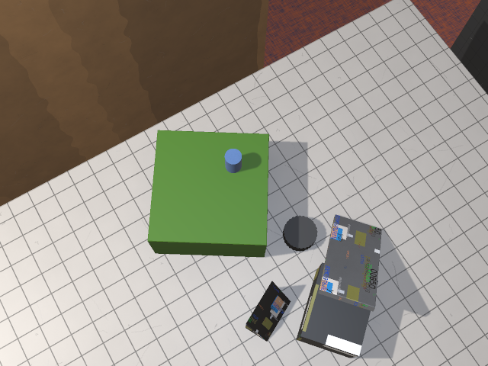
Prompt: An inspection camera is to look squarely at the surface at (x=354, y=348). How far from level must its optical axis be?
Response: 89°.

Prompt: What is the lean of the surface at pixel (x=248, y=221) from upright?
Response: 90°.

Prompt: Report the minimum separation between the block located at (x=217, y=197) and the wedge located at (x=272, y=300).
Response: 34 mm.

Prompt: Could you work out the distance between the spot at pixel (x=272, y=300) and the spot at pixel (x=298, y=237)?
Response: 76 mm.

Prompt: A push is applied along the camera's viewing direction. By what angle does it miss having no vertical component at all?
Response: 71°.

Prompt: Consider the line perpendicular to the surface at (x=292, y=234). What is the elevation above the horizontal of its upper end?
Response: 90°.

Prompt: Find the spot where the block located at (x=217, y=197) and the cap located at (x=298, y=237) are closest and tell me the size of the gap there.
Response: 20 mm.

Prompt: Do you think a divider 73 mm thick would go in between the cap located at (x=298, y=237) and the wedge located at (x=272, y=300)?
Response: No.

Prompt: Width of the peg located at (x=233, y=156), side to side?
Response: 17 mm.

